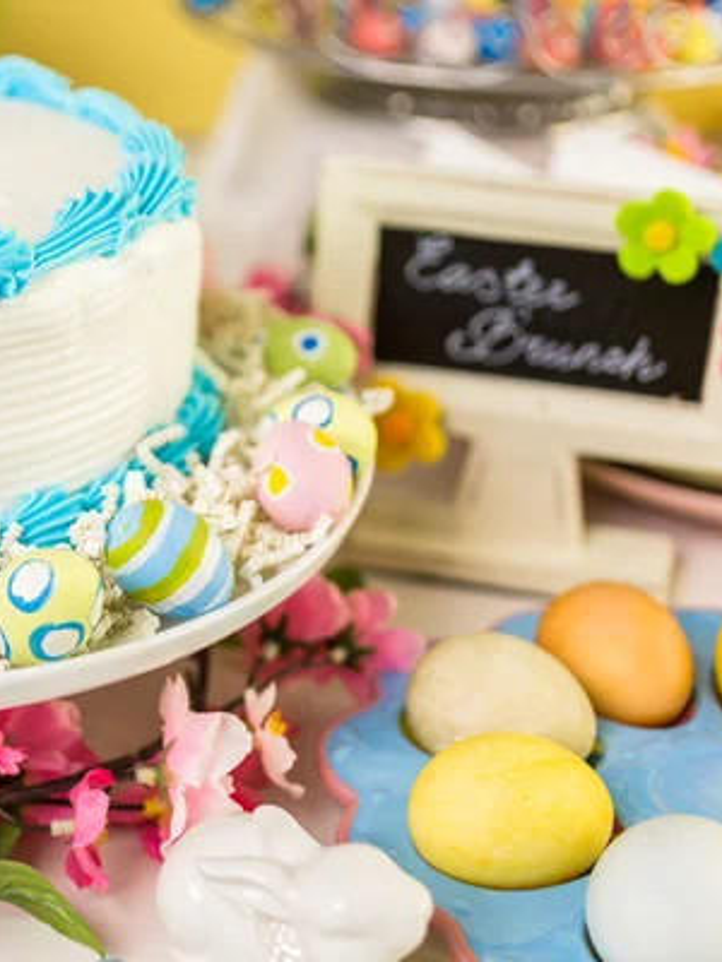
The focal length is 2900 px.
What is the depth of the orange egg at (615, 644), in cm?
91.7
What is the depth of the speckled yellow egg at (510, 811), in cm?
83.4
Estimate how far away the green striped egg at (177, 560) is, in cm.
83.2
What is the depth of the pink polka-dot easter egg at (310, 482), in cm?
88.5
